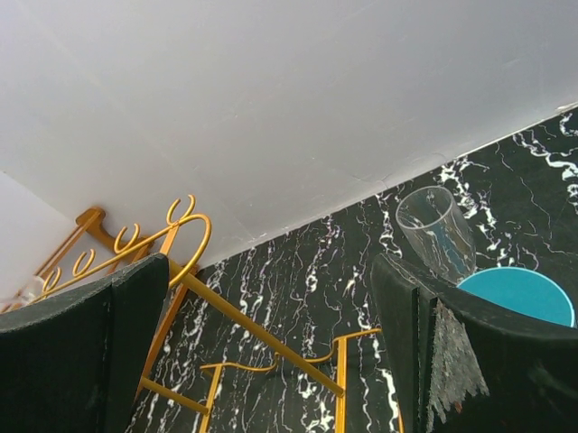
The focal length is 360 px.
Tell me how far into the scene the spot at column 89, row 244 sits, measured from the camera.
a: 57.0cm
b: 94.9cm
b

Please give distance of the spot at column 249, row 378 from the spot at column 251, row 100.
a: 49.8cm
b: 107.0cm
a

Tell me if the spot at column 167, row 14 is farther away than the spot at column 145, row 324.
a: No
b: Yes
b

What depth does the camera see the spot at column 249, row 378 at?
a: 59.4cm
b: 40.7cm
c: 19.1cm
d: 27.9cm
a

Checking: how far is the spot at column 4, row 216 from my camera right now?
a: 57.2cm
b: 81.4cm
b

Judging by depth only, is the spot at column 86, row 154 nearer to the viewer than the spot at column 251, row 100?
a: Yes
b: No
b

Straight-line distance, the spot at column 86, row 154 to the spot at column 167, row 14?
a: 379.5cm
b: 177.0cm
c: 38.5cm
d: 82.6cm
c

